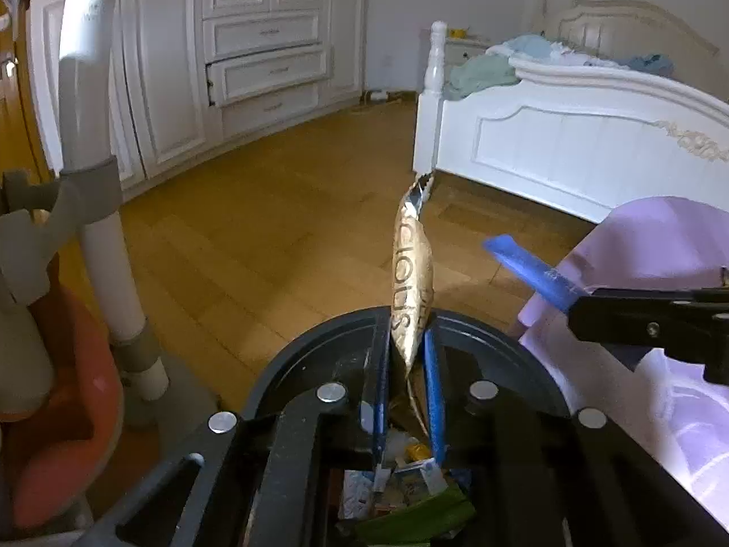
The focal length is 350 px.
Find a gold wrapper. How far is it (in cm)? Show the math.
Position in the image: (411, 301)
Edges: (391, 306), (431, 307)
Size in pixels = sqrt((431 - 391)^2 + (307 - 306)^2) = 40 px
Physical size: about 1.2 cm
Distance = focal length * physical size / size in pixels = 350 * 1.2 / 40 = 10.5 cm
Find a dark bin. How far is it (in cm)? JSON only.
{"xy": [329, 350], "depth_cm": 32.5}
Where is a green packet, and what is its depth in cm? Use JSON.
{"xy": [449, 510], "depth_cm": 34.5}
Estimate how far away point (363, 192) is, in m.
1.452
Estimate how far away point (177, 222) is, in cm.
119.1
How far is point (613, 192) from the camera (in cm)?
104.1
